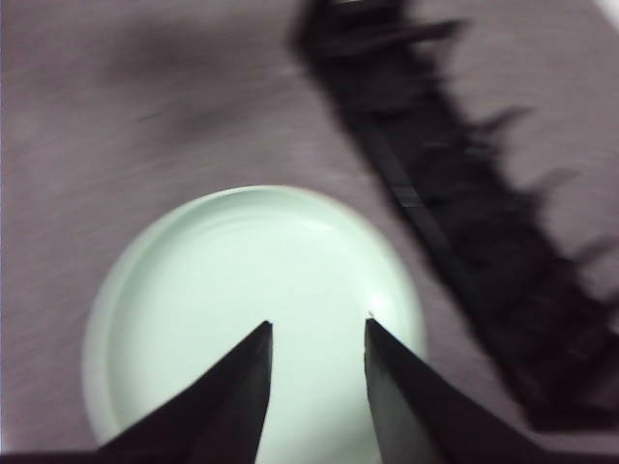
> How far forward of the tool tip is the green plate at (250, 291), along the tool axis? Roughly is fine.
7 inches along the approach axis.
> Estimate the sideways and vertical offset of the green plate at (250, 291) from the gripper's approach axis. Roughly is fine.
Shift 2 inches left and 3 inches down.
